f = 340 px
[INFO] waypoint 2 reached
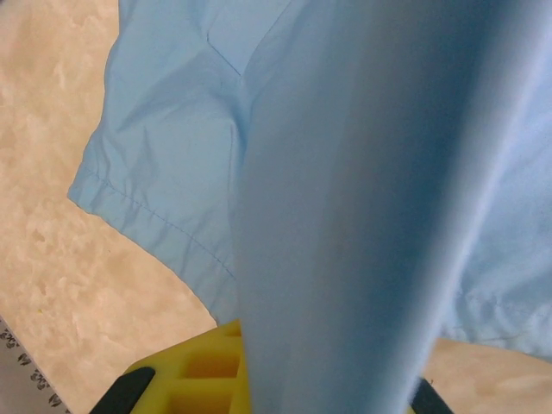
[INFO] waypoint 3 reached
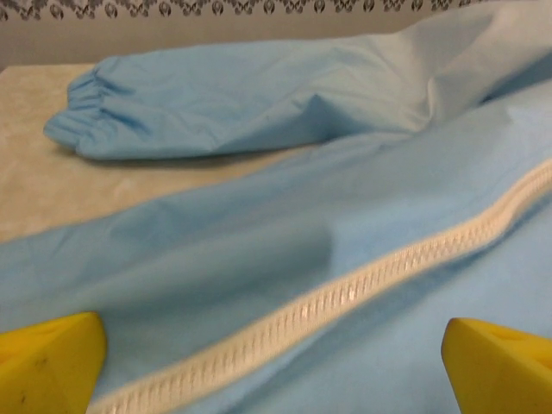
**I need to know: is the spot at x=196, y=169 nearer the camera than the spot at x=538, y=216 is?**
No.

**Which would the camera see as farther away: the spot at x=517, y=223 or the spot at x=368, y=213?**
spot at x=517, y=223

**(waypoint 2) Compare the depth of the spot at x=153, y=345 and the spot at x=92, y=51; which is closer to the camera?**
spot at x=92, y=51

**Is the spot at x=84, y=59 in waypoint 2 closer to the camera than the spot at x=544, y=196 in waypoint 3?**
No.

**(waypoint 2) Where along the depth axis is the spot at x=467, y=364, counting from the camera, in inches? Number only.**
7.9

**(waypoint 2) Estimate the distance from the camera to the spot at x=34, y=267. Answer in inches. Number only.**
11.9

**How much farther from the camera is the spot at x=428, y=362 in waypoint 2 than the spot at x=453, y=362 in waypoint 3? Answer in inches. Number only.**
4.6

